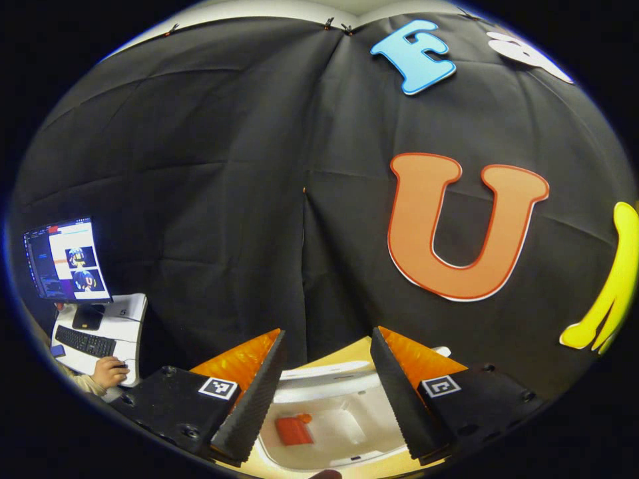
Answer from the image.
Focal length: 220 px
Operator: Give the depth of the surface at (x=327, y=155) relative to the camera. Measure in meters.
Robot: 0.539 m
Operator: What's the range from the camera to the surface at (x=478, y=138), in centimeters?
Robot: 26.5 cm
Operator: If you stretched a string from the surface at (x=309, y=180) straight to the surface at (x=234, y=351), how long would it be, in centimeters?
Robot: 56.1 cm
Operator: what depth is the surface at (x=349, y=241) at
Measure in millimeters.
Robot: 529 mm
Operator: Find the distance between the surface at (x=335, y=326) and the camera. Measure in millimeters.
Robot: 658 mm
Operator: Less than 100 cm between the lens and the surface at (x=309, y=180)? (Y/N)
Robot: Y
